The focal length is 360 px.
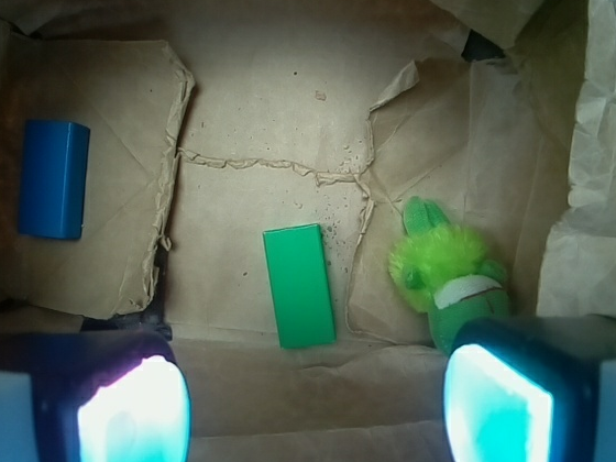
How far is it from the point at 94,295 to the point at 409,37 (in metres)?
0.225

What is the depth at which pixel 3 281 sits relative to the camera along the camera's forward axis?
196 mm

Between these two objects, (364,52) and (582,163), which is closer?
(582,163)

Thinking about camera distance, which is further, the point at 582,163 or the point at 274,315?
the point at 274,315

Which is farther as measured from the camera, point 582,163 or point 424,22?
point 424,22

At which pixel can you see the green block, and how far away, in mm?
(298, 284), 193 mm

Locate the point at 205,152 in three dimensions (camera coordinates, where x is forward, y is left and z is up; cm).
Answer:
(20.2, 5.8, 4.4)

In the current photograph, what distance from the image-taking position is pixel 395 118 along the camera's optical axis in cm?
19.2

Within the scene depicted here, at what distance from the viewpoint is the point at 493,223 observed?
0.187m

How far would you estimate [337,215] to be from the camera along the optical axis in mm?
202

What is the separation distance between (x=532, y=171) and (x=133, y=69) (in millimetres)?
216

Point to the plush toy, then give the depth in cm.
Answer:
(450,282), 16.1 cm

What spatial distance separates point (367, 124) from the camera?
198 mm

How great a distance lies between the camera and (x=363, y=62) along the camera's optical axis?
0.196 meters

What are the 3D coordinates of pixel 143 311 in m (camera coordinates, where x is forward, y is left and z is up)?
(0.198, 0.091, -0.045)

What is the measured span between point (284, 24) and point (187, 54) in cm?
5.6

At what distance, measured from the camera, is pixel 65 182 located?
0.618 ft

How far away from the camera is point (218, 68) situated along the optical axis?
7.76 inches

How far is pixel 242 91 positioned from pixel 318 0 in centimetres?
6.2

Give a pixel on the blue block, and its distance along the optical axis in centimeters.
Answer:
[54,177], 18.8 centimeters
